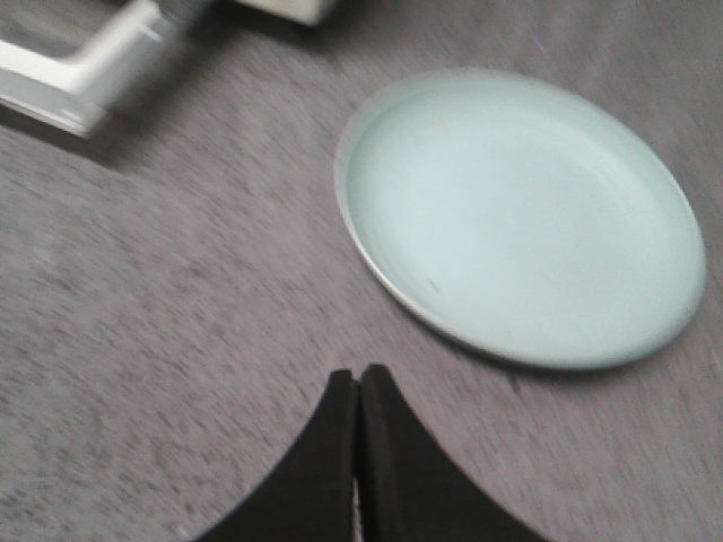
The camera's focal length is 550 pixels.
1. Which is nearer to us in this shot, the spot at pixel (589, 148) or the spot at pixel (87, 360)? Tell me briefly.
The spot at pixel (87, 360) is closer to the camera.
2. Report the point-to-point distance between the spot at pixel (394, 46) and the pale green plate seen at (521, 215). Give it in cm. Tell me briefly.
Estimated: 18.5 centimeters.
3. How far off is the pale green plate seen at (521, 215) from whoever took this picture (cm)? Tell me briefly.
Roughly 33.9 centimeters.
4. Not the pixel distance, the real one: how far is the spot at pixel (589, 148) from the spot at pixel (297, 68) (cm)? Tell me briefly.
Estimated: 21.0 centimeters.
